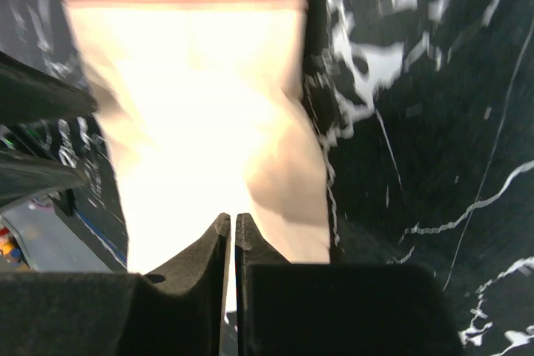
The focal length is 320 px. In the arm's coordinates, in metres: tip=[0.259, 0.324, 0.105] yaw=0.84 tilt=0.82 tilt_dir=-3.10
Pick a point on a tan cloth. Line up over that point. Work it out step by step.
Tan cloth: pixel (251, 157)
Where the gripper would land: (262, 202)
Gap right in the picture ≈ -0.009 m
Gap up in the picture ≈ 0.023 m
Picture right, in the arm's axes = (cos(yaw), sin(yaw)) = (cos(0.84), sin(0.84)) = (0.667, 0.745)
Picture up, in the arm's axes = (-sin(yaw), cos(yaw)) = (-0.745, 0.667)
Move = gap right × picture right + gap up × picture up = -0.009 × (0.667, 0.745) + 0.023 × (-0.745, 0.667) = (-0.023, 0.009) m
New position = tip + move = (0.259, 0.324) + (-0.023, 0.009) = (0.236, 0.333) m
Distance to move = √((-0.023)² + 0.009²) = 0.025 m
Lined up to begin with (within 0.02 m)? 0.025 ≥ 0.02, so no
